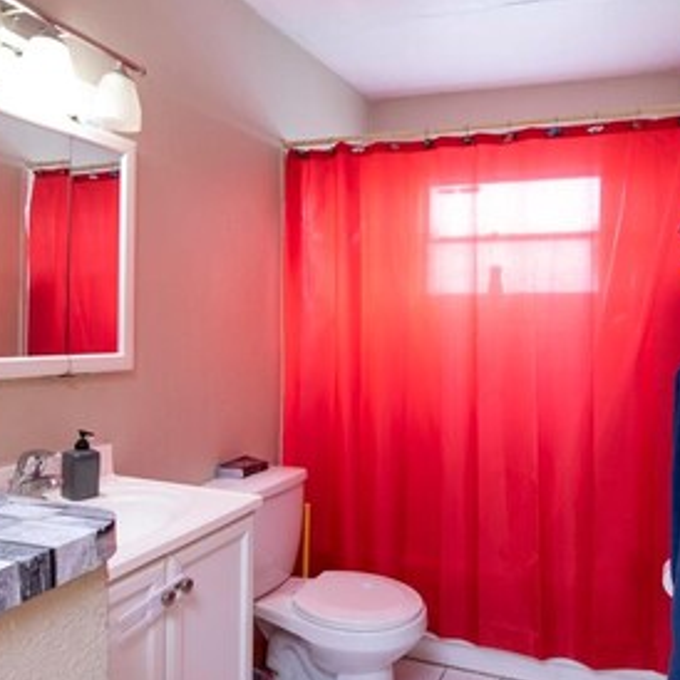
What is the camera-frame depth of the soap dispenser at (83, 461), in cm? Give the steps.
Edge pixels: (82, 429), (80, 501)
Real span parallel to the image plane: about 16.8 cm
Span in pixels = sqrt((82 - 80)^2 + (501 - 429)^2) = 72 px
Focal length: about 610 px
Depth = focal length * real span / span in pixels = 610 * 16.8 / 72 = 142.3 cm
